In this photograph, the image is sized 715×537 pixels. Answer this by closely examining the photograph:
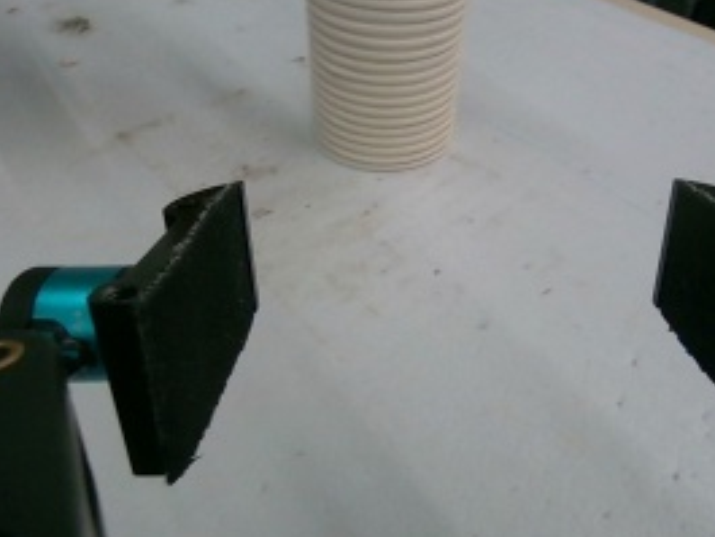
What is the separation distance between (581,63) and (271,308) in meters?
0.268

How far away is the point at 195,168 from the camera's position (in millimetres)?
287

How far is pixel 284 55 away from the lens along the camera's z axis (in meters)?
0.369

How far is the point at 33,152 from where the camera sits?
29.8 centimetres

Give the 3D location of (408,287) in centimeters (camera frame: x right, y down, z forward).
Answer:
(2.1, 0.7, 23.2)

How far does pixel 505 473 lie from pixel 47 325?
5.51 inches

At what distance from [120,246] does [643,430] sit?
211 mm

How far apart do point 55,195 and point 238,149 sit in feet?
0.276

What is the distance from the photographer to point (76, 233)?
257 millimetres

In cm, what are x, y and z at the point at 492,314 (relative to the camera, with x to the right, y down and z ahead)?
(5.2, 1.7, 22.1)

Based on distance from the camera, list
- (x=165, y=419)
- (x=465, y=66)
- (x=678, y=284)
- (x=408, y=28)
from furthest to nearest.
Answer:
(x=465, y=66) → (x=408, y=28) → (x=678, y=284) → (x=165, y=419)

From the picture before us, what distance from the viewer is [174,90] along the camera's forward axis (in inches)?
13.34

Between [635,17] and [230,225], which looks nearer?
[230,225]

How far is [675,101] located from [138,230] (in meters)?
0.302

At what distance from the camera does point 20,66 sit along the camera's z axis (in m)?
0.358

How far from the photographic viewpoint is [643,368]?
203mm

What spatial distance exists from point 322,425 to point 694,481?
0.386 feet

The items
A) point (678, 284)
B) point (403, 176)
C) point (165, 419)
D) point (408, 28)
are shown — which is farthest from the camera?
point (403, 176)

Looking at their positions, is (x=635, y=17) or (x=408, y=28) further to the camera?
(x=635, y=17)

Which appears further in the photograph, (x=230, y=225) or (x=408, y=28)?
(x=408, y=28)

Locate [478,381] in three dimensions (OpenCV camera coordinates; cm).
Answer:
(4.2, 3.9, 20.1)

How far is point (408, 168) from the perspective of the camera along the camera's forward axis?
0.284 meters

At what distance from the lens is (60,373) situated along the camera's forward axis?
6.9 centimetres
